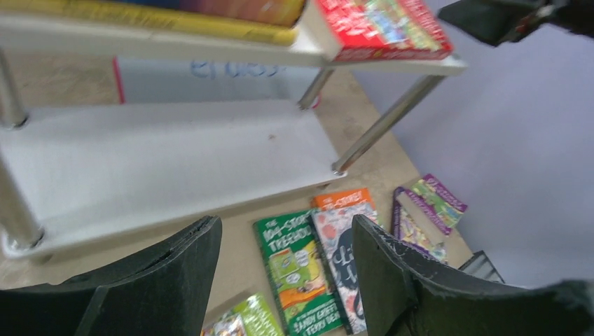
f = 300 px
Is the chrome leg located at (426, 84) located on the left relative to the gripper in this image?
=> Nope.
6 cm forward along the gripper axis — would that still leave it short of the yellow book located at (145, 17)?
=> Yep.
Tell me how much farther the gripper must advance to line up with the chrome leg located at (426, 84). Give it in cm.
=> 27.3 cm.
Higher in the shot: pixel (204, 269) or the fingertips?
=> The fingertips.
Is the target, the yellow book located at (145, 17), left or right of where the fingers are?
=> Left.
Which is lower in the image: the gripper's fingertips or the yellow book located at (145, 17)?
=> The gripper's fingertips.
